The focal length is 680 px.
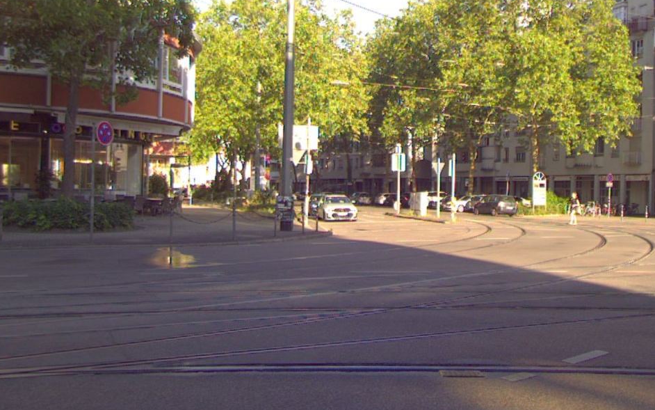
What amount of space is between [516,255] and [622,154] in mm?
49968

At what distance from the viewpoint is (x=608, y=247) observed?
17.3 m

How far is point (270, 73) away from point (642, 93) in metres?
39.0

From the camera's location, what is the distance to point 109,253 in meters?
14.8

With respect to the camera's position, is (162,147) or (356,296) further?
(162,147)

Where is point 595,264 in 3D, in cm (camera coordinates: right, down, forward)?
(533, 114, 1337)

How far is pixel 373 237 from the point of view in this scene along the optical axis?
2075 cm

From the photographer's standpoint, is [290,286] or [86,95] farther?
[86,95]

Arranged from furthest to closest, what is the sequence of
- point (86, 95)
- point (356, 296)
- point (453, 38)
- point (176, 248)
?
1. point (453, 38)
2. point (86, 95)
3. point (176, 248)
4. point (356, 296)

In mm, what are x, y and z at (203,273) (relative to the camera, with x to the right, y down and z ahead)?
(-1947, 1044, 11000)

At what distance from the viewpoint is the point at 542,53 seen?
43.7 metres

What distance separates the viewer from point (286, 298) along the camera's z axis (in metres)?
8.90

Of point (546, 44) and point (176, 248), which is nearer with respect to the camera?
point (176, 248)

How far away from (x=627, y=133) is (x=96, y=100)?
47982 mm

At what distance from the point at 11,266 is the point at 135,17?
51.4 feet

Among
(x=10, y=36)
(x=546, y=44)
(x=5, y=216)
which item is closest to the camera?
(x=5, y=216)

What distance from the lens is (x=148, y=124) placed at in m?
30.3

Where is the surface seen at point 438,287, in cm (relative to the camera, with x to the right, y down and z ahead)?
(164, 115, 1001)

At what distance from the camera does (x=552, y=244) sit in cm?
1821

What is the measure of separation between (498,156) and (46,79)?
59446mm

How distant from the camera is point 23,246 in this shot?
16.5m

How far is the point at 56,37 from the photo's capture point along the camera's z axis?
2050cm

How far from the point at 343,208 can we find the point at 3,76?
57.8 ft
